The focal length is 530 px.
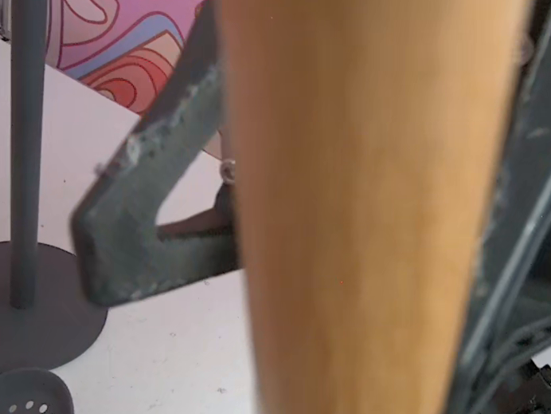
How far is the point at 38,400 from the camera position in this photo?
0.381 meters

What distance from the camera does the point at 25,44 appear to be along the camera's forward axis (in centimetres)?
35.2

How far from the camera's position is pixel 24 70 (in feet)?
1.180

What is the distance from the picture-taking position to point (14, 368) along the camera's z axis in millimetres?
434

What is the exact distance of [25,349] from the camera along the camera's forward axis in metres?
0.450
